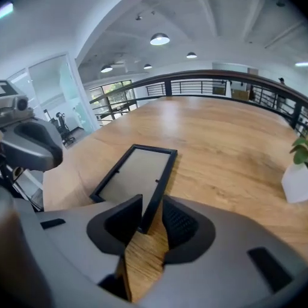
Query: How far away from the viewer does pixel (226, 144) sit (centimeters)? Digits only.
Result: 18.7
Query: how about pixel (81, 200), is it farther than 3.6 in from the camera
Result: yes
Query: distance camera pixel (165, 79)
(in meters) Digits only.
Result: 0.769
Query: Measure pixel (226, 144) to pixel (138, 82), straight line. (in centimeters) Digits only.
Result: 120.3
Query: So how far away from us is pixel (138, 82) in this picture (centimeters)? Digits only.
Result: 93.8
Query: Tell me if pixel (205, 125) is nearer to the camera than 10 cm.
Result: no
